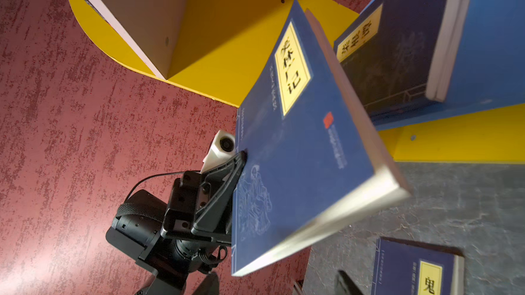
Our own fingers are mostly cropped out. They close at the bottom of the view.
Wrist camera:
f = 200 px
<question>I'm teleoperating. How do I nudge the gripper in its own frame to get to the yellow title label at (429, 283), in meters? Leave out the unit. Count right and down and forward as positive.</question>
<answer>[+0.198, +0.142, +0.099]</answer>
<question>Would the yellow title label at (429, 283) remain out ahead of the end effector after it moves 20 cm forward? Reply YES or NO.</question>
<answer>NO</answer>
